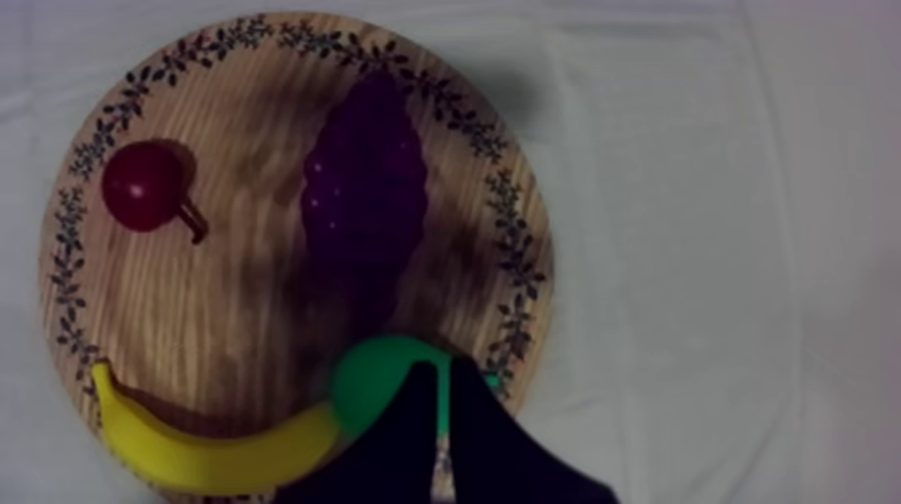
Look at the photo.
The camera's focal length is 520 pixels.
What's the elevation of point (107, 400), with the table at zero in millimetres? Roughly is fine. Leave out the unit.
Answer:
23
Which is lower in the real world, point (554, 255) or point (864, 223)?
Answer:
point (554, 255)
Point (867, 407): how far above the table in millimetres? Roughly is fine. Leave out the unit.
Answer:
60
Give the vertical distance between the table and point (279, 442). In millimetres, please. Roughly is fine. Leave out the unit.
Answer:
29
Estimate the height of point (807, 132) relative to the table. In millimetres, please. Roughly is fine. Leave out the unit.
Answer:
20
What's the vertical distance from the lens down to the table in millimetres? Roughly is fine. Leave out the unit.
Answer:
290
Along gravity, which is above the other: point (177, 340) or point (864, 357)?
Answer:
point (864, 357)
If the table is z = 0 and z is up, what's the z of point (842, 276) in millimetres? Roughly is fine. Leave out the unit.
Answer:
35
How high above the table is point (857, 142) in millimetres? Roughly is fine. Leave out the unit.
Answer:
63
